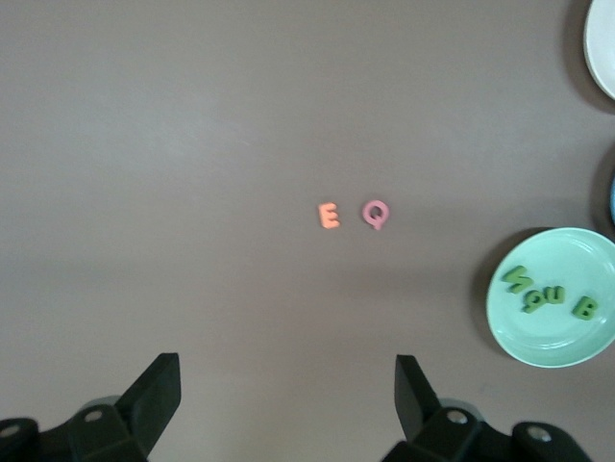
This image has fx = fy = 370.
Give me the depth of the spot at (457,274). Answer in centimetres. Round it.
Roughly 52 cm.
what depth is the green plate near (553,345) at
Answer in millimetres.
Close to 533 mm.
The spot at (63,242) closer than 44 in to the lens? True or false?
true
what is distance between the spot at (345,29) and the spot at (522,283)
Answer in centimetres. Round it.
~41 cm
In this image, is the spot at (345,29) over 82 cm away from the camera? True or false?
false
